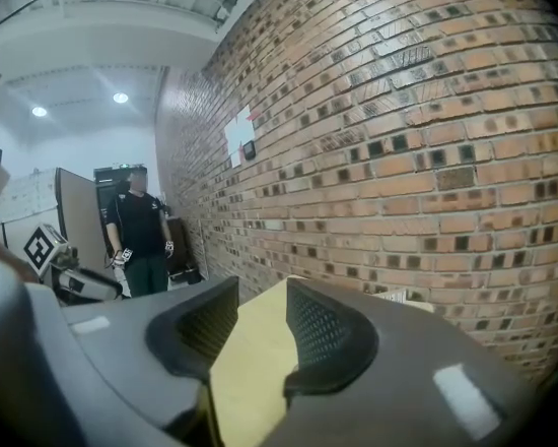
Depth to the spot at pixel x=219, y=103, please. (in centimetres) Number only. 87.8
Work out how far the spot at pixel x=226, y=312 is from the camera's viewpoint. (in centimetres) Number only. 10.3
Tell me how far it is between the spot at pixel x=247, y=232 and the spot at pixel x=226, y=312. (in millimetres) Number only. 926
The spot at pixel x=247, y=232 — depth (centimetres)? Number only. 101.2
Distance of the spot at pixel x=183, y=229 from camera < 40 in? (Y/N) N.
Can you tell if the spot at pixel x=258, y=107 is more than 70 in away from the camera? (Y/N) N.
